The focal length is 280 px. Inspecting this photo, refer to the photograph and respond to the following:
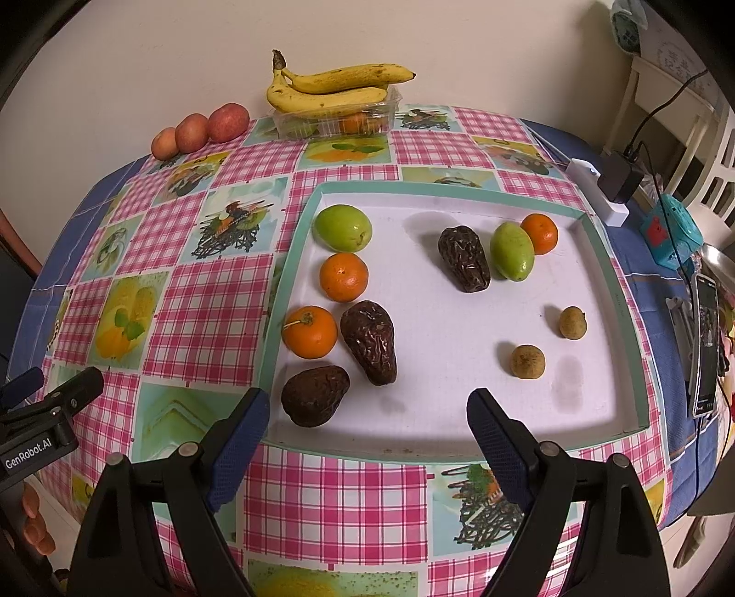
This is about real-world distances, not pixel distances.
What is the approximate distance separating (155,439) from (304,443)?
5.34 inches

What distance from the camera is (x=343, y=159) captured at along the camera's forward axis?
308 millimetres

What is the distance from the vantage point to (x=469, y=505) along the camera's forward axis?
0.145 m

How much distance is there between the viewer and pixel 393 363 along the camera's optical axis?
0.178 m

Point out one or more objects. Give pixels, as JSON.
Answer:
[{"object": "clear plastic box", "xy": [340, 122]}, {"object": "teal gadget", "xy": [673, 232]}, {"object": "charger", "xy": [606, 183]}, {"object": "phone", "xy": [705, 345]}]

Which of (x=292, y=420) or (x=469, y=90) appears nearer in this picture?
(x=292, y=420)

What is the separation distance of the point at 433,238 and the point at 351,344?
13.1 centimetres

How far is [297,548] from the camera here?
13.4 cm

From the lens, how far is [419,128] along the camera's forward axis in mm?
362

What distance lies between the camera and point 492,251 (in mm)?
213

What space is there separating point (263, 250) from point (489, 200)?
22.8cm

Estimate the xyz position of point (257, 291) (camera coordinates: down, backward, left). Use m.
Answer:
(-0.021, -0.232, 0.094)

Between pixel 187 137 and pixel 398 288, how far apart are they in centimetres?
48.5

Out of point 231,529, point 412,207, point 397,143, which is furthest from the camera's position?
point 397,143

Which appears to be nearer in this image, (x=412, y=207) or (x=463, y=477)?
(x=463, y=477)

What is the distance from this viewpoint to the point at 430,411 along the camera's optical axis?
176 millimetres

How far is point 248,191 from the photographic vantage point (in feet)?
0.979

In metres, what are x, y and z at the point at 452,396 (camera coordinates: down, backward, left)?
(0.055, -0.180, -0.059)
